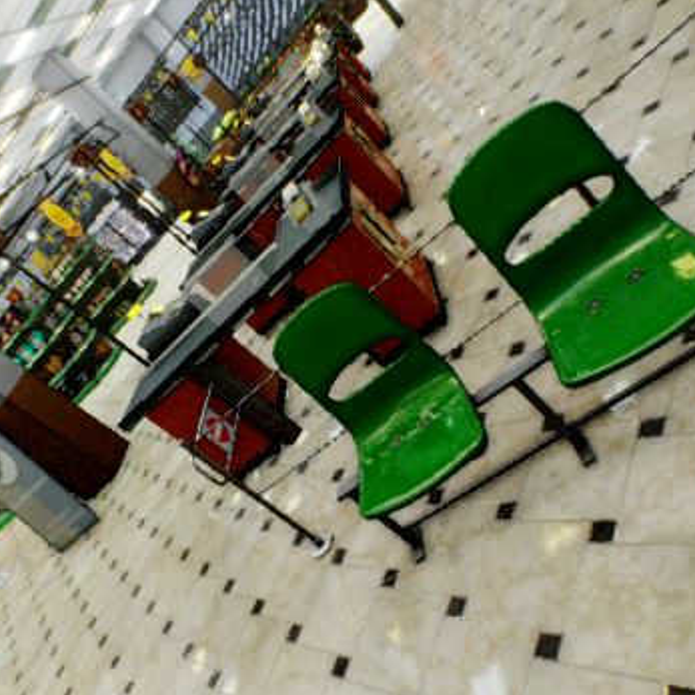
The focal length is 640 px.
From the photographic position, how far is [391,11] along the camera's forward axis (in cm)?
1321

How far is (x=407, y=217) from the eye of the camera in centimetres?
587

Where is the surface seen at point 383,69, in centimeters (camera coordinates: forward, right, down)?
(1168, 54, -476)

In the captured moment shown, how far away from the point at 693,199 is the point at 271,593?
9.41 ft

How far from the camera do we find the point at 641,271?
89.5 inches

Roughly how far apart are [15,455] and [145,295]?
1010 cm

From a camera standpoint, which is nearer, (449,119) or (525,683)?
(525,683)

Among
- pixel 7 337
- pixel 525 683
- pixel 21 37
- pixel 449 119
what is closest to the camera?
pixel 525 683

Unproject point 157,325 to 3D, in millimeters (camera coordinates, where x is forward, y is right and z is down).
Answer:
(4753, -1461, -153)

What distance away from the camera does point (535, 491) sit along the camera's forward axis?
2.65m

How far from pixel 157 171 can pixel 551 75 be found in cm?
1131

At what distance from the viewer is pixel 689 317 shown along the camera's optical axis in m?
2.00

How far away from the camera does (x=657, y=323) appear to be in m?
2.06

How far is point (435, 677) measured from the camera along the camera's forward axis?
7.72 ft

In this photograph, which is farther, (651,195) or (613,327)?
(651,195)

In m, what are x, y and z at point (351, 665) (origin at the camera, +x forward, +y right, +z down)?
(2.68, 0.01, 1.38)

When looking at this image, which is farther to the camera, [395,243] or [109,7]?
[109,7]

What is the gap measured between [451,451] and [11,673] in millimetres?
5596

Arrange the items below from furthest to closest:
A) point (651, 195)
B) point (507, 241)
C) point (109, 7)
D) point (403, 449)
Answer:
point (109, 7), point (651, 195), point (403, 449), point (507, 241)

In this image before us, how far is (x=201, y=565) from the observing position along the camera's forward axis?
168 inches

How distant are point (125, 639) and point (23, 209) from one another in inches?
993

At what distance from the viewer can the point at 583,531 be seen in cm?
236

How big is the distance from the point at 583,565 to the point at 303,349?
1.29m
